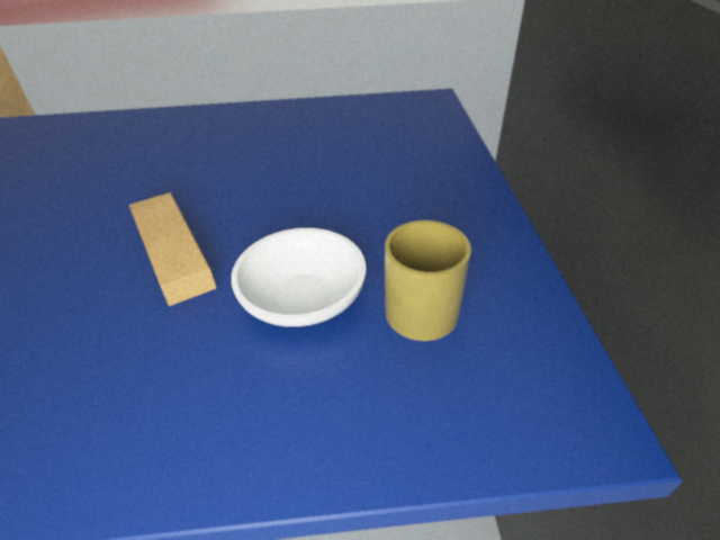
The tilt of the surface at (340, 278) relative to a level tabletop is 28°.
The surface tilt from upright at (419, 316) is 1°.
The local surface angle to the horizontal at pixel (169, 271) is 0°.
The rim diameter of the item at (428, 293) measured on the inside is 0.064 meters.
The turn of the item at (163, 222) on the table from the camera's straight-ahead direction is 28°.
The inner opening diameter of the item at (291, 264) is 0.117 meters.
